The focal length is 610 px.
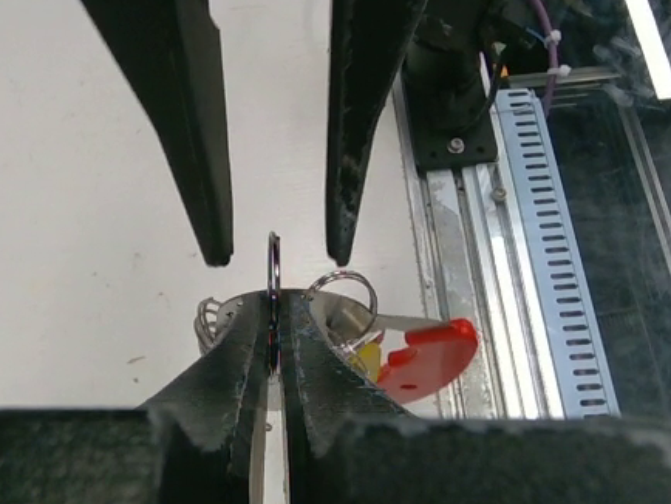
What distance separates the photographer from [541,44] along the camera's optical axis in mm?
573

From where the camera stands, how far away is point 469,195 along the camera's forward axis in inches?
20.58

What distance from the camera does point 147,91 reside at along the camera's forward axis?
0.341 feet

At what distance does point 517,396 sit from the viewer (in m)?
0.462

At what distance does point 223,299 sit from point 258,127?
0.541 feet

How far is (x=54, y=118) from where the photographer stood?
1.849ft

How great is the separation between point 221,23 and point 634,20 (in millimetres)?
392

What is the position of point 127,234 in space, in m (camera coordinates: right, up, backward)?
(-0.183, 0.016, -0.517)

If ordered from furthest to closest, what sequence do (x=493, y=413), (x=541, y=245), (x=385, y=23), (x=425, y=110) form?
1. (x=425, y=110)
2. (x=541, y=245)
3. (x=493, y=413)
4. (x=385, y=23)

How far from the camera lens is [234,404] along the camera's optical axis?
0.081m

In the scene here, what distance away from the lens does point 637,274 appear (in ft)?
1.617

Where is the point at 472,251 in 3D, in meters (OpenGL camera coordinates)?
(0.110, 0.001, -0.506)

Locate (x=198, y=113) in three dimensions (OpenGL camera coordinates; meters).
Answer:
(-0.026, 0.026, -0.111)

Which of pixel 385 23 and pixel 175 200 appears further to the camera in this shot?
pixel 175 200

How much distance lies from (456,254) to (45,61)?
1.474 feet

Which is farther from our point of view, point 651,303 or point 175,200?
point 175,200

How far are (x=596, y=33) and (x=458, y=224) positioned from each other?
23.8cm

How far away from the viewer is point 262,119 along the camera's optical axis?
553mm

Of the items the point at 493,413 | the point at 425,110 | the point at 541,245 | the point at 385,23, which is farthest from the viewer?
the point at 425,110

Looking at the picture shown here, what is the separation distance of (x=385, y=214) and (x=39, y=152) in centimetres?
33.1

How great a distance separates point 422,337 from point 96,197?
425 millimetres

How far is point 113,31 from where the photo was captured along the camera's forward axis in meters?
0.095

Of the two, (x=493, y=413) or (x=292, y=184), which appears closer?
(x=493, y=413)
